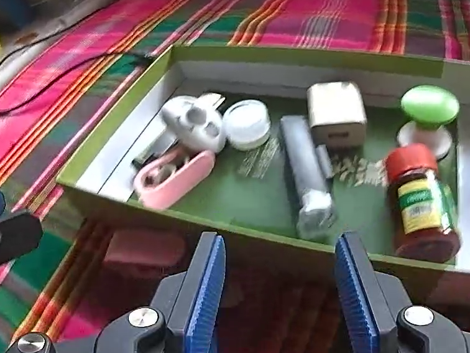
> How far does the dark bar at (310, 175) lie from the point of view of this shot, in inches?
Roughly 7.2 inches.
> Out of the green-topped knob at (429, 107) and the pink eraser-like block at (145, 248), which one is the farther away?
The green-topped knob.
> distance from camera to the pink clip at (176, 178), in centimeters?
Roughly 20.7 centimeters.
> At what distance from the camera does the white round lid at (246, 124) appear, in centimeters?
Roughly 23.3 centimeters.
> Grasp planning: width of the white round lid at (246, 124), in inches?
Roughly 1.1 inches.
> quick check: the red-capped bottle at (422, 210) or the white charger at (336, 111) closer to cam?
The red-capped bottle.
